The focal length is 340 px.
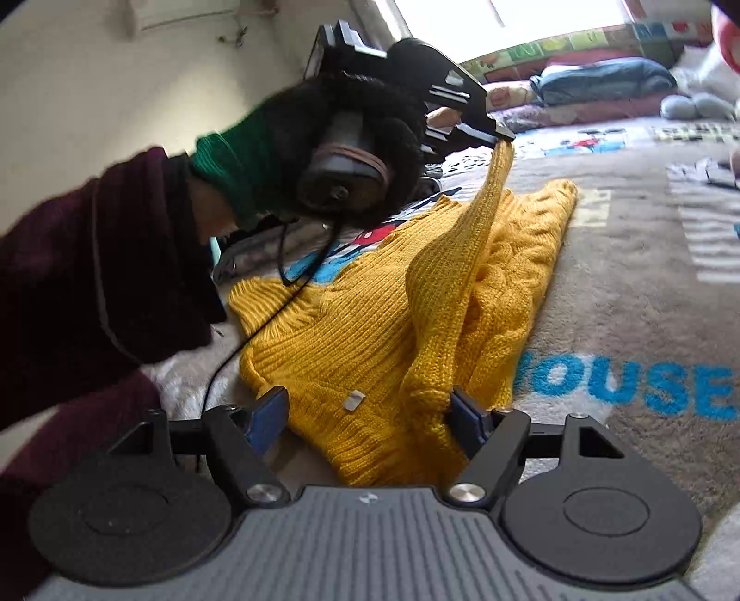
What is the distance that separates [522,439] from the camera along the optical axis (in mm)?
79

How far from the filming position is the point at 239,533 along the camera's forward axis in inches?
1.75

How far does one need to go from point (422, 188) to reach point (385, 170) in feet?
1.643

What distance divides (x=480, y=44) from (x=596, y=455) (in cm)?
203.5

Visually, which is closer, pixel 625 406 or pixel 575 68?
pixel 625 406

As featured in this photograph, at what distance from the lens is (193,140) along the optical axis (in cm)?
172.0

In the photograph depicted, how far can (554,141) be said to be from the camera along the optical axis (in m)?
0.707

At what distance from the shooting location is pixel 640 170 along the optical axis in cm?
33.4

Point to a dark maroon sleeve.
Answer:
(93, 278)

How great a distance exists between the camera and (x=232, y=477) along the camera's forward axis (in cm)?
6.1

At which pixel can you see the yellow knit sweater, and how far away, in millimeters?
(370,324), 261 millimeters

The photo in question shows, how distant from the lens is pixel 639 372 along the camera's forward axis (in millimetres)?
129

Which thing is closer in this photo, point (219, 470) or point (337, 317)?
point (219, 470)

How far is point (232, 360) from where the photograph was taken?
340 mm

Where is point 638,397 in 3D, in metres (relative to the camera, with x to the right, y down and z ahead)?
(0.127, 0.039, 0.120)

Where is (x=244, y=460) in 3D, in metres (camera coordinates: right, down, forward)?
(-0.027, 0.032, 0.067)

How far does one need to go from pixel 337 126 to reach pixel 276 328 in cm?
20.0

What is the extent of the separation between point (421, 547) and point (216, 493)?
38mm

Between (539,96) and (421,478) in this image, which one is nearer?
(421,478)
